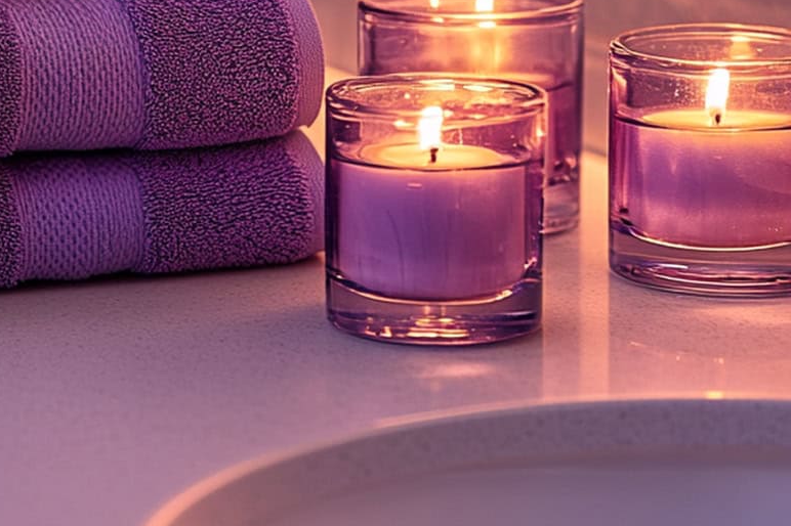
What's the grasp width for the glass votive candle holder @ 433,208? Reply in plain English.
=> A gripper closing on the glass votive candle holder @ 433,208 needs an opening of about 3 in.
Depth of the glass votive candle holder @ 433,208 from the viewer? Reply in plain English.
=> The depth of the glass votive candle holder @ 433,208 is 47 in.
